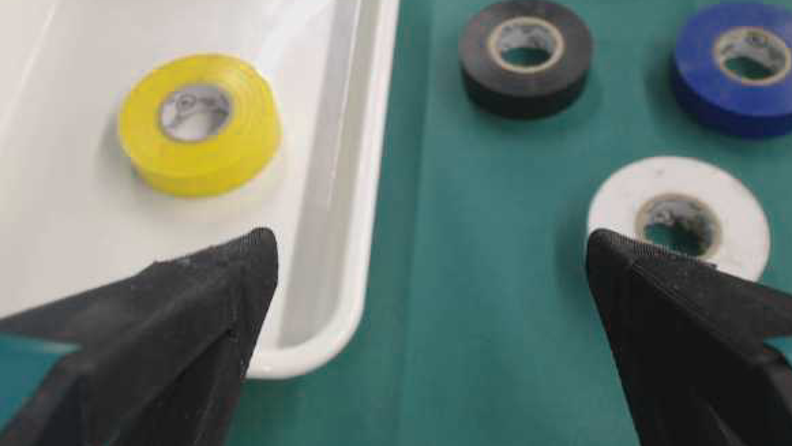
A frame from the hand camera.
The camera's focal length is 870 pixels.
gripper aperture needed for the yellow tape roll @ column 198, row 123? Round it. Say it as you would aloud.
Seven centimetres.
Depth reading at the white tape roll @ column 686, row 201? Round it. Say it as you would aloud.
Thirty-eight centimetres.
